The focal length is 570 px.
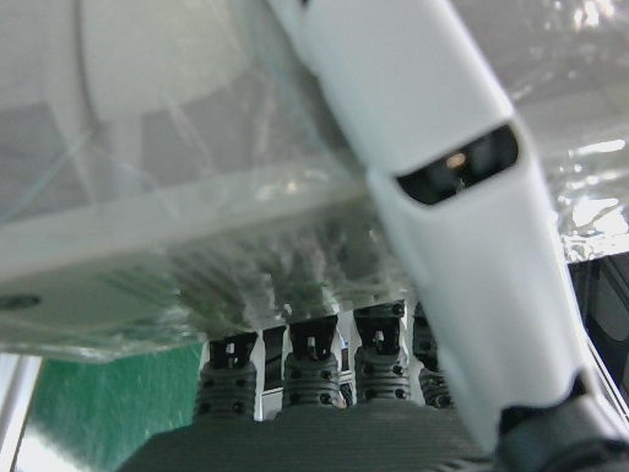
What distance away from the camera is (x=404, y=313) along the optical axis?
0.587 ft

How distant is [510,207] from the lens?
73mm

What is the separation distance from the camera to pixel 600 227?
0.13m

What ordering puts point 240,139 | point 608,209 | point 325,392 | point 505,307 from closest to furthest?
1. point 505,307
2. point 240,139
3. point 608,209
4. point 325,392

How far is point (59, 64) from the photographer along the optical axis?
4.29 inches

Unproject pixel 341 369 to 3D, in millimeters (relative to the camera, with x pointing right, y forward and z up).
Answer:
(9, 189, -45)

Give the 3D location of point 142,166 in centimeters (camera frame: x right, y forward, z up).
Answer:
(-2.9, 9.8, 1.2)

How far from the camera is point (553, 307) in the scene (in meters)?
0.07

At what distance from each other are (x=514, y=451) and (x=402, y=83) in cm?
5.0

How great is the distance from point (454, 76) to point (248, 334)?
0.14 meters

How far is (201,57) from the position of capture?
10.8cm

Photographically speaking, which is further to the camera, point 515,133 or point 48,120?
point 48,120

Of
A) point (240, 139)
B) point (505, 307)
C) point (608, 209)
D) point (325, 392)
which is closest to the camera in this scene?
point (505, 307)

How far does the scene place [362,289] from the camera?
0.493 ft

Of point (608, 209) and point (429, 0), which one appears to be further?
point (608, 209)

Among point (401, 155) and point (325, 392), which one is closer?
point (401, 155)

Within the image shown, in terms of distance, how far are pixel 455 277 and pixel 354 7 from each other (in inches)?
1.54

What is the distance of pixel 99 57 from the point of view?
10.7 cm

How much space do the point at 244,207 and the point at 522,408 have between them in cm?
5.0

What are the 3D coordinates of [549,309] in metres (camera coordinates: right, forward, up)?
(0.031, 0.074, -0.010)

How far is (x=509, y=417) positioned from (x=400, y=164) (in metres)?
0.04

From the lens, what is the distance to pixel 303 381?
17.7 cm

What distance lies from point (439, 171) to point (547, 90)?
28 mm
